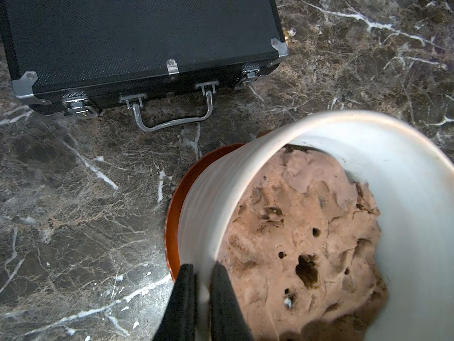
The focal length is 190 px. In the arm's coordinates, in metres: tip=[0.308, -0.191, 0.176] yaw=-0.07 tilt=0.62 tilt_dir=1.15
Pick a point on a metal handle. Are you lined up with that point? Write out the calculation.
Metal handle: pixel (182, 121)
Spot straight below the gripper: (203, 273)
Gap right in the picture: about 0.009 m (measured parallel to the ground, though from here the point appears left of the landing spot)
Gap up in the picture: about 0.122 m
Picture right, in the arm's axes = (cos(yaw), sin(yaw)) = (cos(-0.07), sin(-0.07)) = (0.998, -0.070)
Picture up, in the arm's axes = (-sin(yaw), cos(yaw)) = (0.070, 0.998)
Move = gap right * picture right + gap up * picture up = 0.009 * (0.998, -0.070) + 0.122 * (0.070, 0.998) = (0.018, 0.121) m
New position = tip + move = (0.308, -0.191) + (0.018, 0.121) = (0.326, -0.070) m
Length of the move = sqrt(0.018^2 + 0.121^2) = 0.122 m
Lined up (within 0.02 m)? 0.122 >= 0.02, so no
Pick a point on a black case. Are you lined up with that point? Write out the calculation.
Black case: pixel (92, 52)
Spot straight below the gripper: (203, 273)
Gap right in the picture: about -0.088 m
Gap up in the picture: about 0.166 m
Picture right, in the arm's axes = (cos(yaw), sin(yaw)) = (cos(-0.07), sin(-0.07)) = (0.998, -0.070)
Picture up, in the arm's axes = (-sin(yaw), cos(yaw)) = (0.070, 0.998)
Move = gap right * picture right + gap up * picture up = -0.088 * (0.998, -0.070) + 0.166 * (0.070, 0.998) = (-0.076, 0.172) m
New position = tip + move = (0.308, -0.191) + (-0.076, 0.172) = (0.232, -0.019) m
Length of the move = sqrt((-0.076)^2 + 0.172^2) = 0.188 m
Lined up (within 0.02 m)? 0.188 >= 0.02, so no
